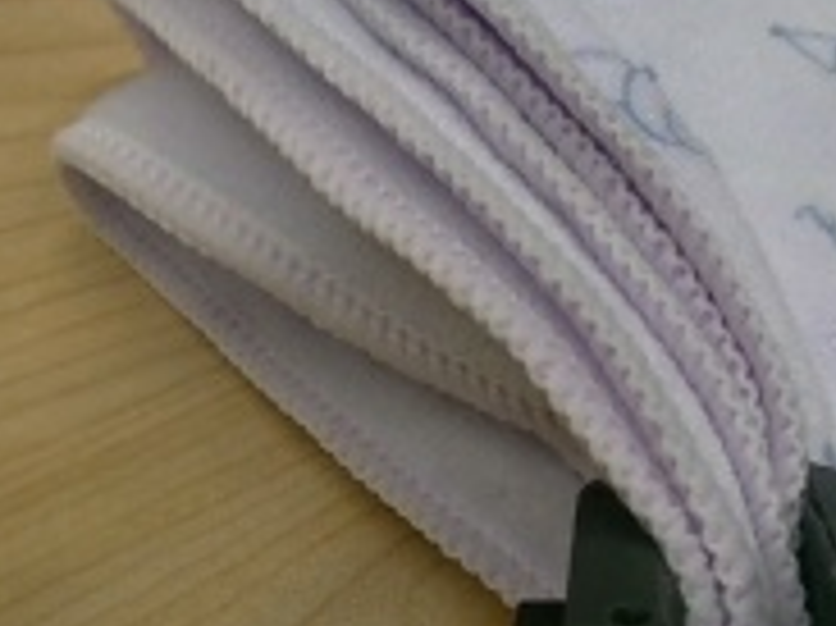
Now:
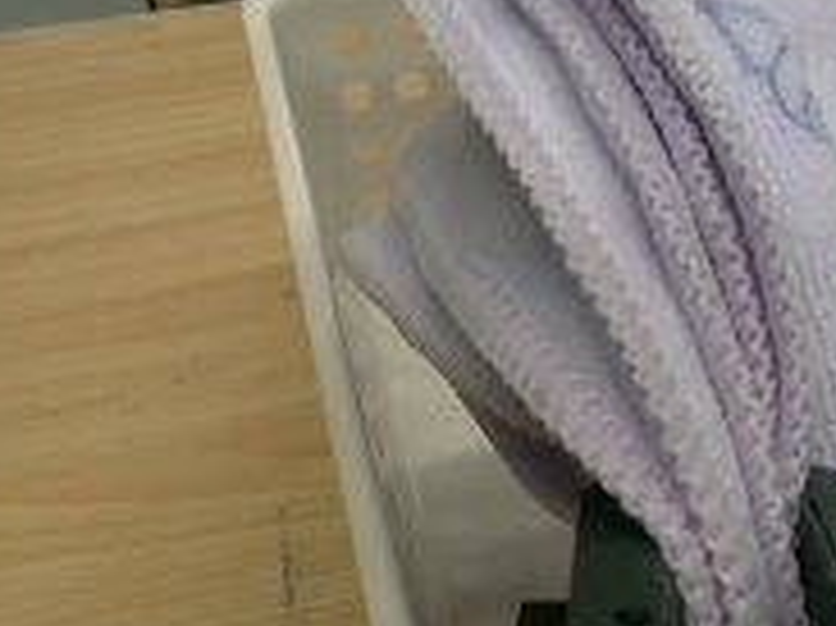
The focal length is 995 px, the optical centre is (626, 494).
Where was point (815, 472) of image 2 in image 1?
moved
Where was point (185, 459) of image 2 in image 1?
out of view
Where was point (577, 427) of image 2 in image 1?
moved
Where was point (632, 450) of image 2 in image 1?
moved
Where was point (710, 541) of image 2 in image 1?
moved
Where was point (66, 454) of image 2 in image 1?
out of view
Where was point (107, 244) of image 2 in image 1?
out of view
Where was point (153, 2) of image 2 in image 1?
out of view
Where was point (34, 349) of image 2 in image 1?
out of view
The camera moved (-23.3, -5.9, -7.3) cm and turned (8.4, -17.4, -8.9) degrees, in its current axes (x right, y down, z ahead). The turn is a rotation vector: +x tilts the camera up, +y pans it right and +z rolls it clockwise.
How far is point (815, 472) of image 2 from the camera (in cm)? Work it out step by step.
Match in image 1: it moved, so can't triangulate
Estimated depth ≈ 10.2 cm
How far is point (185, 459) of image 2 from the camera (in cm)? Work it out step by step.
Match in image 1: out of view, so can't triangulate
Estimated depth ≈ 25.6 cm
